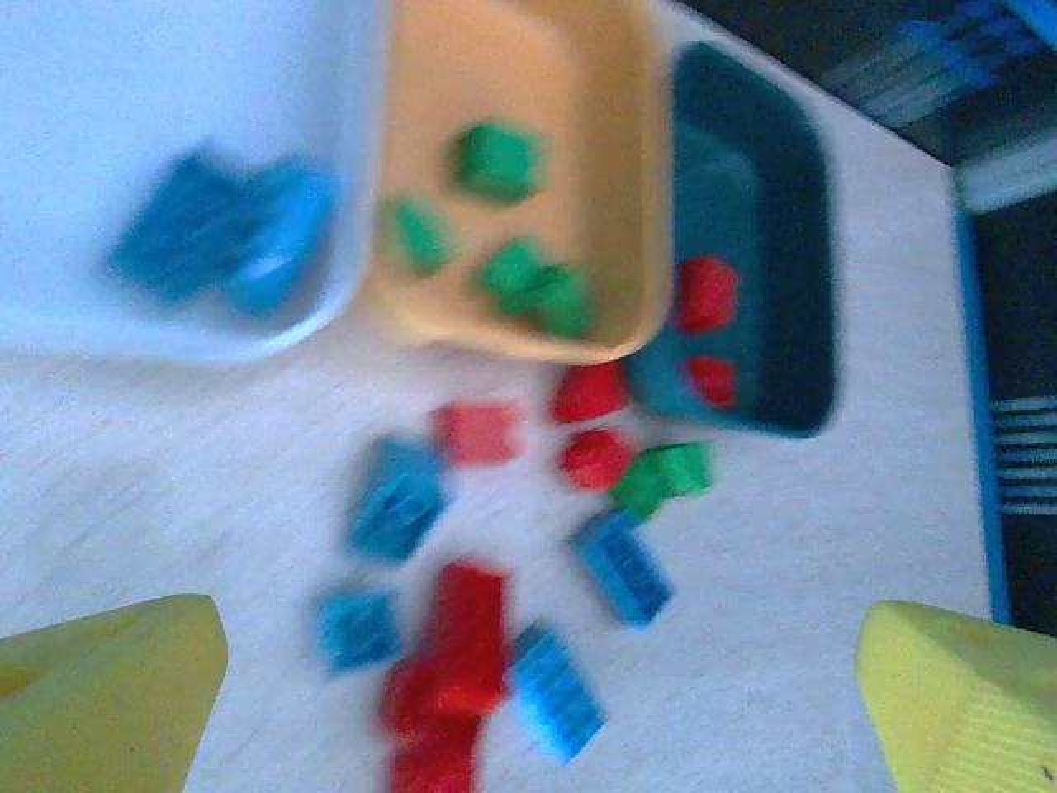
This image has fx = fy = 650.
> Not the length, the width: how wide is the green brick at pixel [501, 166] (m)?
Somewhere near 0.047 meters.
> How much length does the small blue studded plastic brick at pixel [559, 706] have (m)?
About 0.064 meters.
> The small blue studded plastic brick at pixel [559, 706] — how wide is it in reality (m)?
Something like 0.035 meters.
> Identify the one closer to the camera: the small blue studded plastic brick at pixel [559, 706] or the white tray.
That's the white tray.
